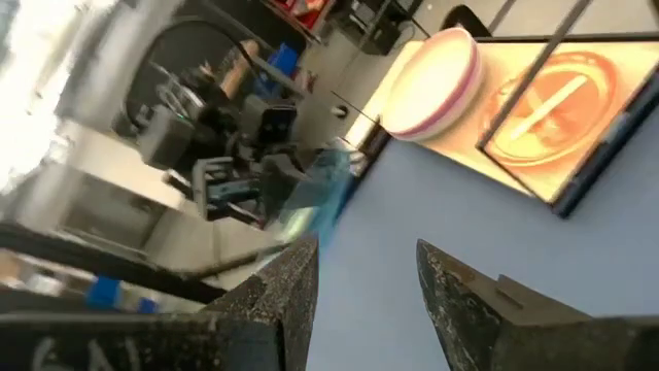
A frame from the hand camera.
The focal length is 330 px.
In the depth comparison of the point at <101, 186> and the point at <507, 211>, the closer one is the point at <507, 211>.
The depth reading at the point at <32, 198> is 419.2 centimetres.
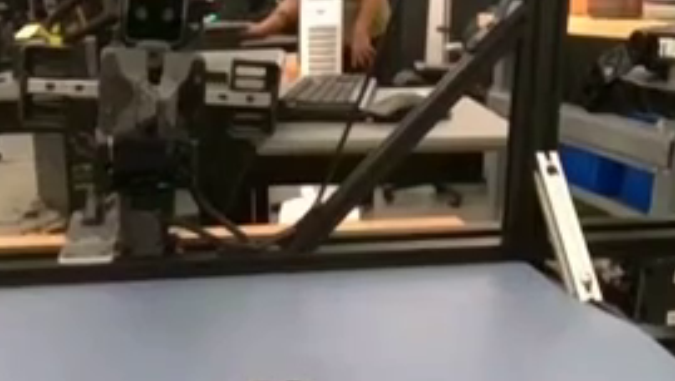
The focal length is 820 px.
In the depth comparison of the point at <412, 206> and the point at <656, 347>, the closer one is the point at <656, 347>.
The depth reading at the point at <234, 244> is 78.0 centimetres.
